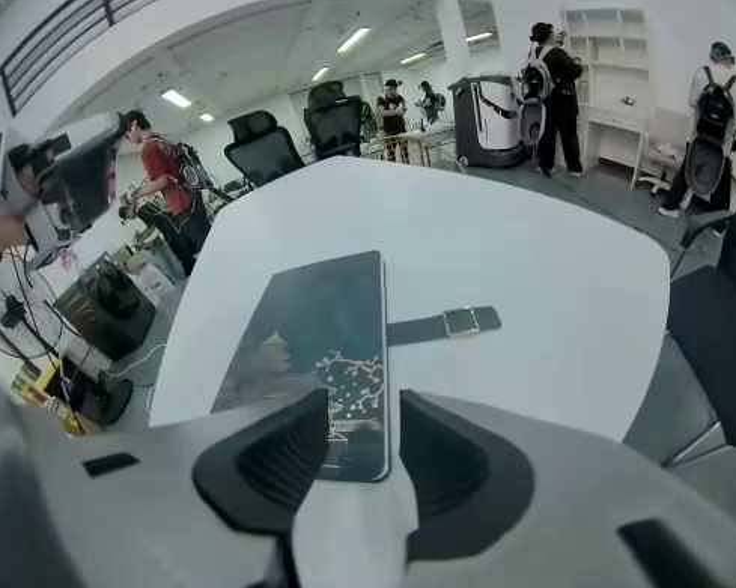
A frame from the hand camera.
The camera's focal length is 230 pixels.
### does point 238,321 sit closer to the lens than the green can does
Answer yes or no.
I'd need a view that shows the green can, and this one doesn't.

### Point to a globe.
I can't tell, because I don't see any globe.

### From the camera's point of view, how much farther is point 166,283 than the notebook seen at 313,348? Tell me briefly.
Along the optical axis, point 166,283 is offset behind the notebook seen at 313,348 by 209.8 cm.

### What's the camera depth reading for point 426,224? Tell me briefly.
In camera coordinates, point 426,224 has a depth of 30.5 cm.

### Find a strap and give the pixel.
441,331

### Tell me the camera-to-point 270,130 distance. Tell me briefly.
The distance from the camera to point 270,130 is 122.7 cm.

